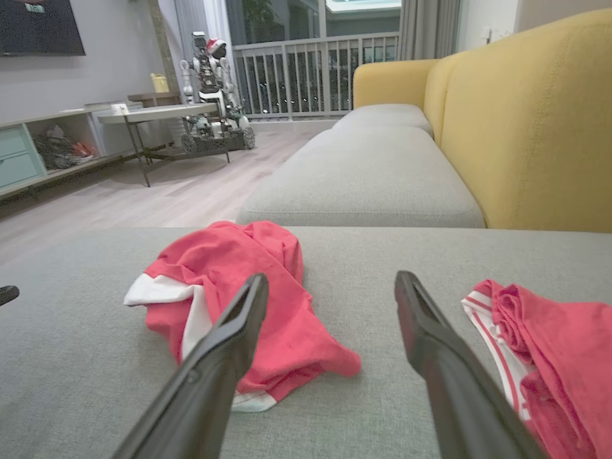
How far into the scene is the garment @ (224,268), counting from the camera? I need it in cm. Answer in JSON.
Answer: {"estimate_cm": 28.8}
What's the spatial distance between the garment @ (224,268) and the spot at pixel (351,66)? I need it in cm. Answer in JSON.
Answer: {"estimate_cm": 409.3}
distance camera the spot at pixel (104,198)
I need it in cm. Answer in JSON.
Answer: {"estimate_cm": 213.0}
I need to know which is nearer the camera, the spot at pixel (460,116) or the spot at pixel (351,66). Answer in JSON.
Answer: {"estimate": "spot at pixel (460,116)"}
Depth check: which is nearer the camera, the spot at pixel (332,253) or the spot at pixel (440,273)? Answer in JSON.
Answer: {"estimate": "spot at pixel (440,273)"}
